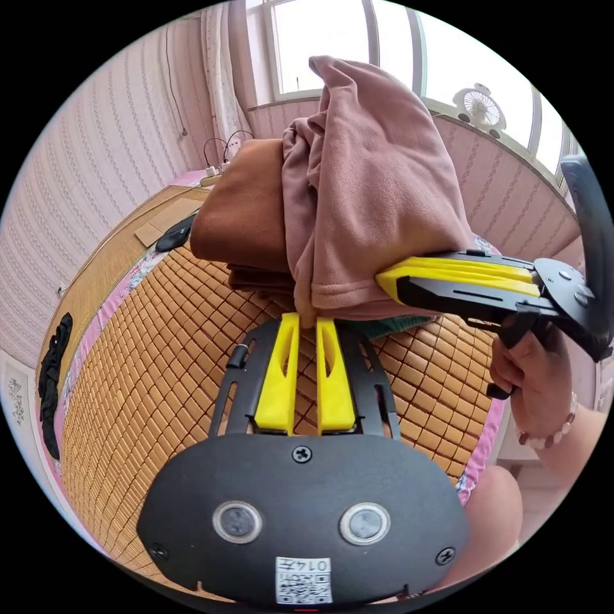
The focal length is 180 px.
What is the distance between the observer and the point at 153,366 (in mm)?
243

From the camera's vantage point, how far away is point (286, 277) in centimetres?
17.2

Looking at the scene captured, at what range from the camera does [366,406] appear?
0.066 metres

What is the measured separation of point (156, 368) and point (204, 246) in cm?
25.0

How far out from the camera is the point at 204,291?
1.026ft

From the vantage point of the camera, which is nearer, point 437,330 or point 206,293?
point 437,330

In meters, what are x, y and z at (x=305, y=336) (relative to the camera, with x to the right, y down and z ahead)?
(-0.005, 0.033, 0.255)

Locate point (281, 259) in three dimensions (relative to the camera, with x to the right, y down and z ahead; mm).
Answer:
(-24, -47, 152)

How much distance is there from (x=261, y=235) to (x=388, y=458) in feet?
0.558

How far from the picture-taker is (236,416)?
0.061m

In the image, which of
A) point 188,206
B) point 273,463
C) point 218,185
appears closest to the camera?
point 273,463

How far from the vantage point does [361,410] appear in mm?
65

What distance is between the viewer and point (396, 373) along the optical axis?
0.220m

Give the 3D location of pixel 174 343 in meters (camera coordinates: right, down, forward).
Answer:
(-0.237, 0.052, 0.264)

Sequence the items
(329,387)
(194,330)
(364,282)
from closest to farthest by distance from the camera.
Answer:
1. (329,387)
2. (364,282)
3. (194,330)

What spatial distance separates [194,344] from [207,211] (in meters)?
0.210

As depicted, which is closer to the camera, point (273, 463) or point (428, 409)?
point (273, 463)

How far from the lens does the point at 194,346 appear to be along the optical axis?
10.23 inches

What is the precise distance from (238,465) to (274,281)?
0.518 ft

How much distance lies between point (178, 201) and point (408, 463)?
0.988m

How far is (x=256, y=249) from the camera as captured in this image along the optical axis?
0.150 metres

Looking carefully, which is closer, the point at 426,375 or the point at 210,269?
the point at 426,375

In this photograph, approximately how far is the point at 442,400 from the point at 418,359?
0.230ft
